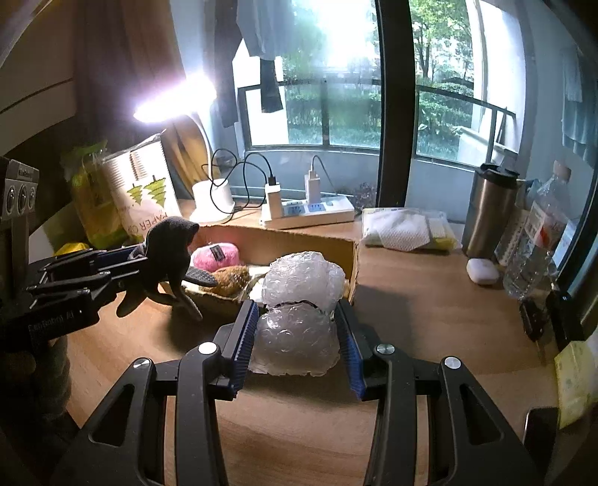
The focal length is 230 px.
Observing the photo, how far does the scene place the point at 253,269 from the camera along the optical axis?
35.8 centimetres

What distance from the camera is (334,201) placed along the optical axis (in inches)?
19.20

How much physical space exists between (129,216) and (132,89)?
32.4cm

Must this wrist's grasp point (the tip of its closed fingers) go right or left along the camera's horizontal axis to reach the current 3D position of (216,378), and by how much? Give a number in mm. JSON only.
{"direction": "left", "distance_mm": 28}

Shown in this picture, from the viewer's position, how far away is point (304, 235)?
0.316 meters

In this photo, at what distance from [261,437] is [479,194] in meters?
0.454

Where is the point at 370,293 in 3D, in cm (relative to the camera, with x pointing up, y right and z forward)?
(-7.0, 10.5, 30.7)

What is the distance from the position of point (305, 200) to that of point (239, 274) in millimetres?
263

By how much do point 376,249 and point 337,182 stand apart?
11.10 inches

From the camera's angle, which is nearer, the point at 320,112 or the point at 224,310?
the point at 224,310

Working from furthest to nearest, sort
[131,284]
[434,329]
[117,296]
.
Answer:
1. [117,296]
2. [434,329]
3. [131,284]

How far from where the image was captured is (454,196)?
611mm

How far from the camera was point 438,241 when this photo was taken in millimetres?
346

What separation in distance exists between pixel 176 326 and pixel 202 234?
0.521ft

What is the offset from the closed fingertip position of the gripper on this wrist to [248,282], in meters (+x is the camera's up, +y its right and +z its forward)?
(-0.014, -0.062, 0.165)

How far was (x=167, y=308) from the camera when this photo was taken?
30.5 cm

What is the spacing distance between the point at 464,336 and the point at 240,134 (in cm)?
66.6

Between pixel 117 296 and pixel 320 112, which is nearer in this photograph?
pixel 117 296

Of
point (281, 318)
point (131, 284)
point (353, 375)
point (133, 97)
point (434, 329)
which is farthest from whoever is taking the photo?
point (133, 97)

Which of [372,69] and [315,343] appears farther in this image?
[372,69]

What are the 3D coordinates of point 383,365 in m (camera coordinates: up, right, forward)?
(-0.043, 0.031, 0.069)

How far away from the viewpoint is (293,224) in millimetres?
455

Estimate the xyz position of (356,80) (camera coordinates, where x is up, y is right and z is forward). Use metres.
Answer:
(0.384, 0.143, 0.426)

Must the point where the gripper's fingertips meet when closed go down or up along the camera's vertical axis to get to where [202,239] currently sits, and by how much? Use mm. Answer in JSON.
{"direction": "up", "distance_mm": 45}

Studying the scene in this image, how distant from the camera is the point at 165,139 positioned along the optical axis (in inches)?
17.98

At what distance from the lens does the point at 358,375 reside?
6.9cm

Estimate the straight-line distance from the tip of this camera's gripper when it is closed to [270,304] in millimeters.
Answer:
25
